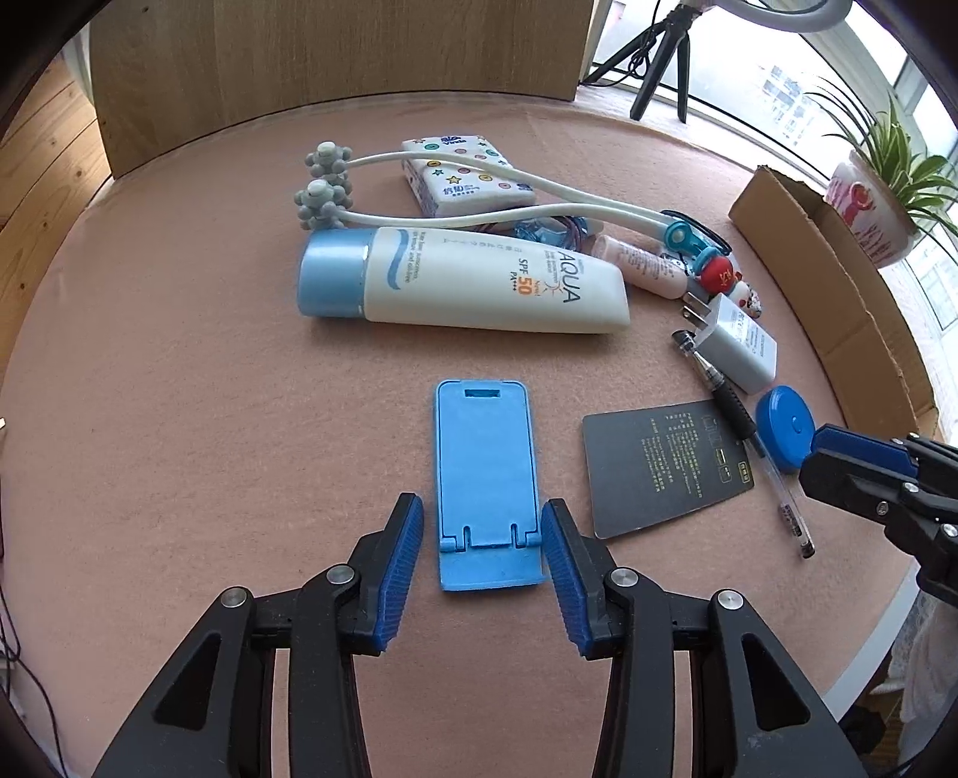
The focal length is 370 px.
closest between the tissue pack and the sunscreen tube: the sunscreen tube
breadth of the blue phone stand: 36 millimetres
the blue phone stand depth from viewpoint: 126 millimetres
the massager depth value: 129 millimetres
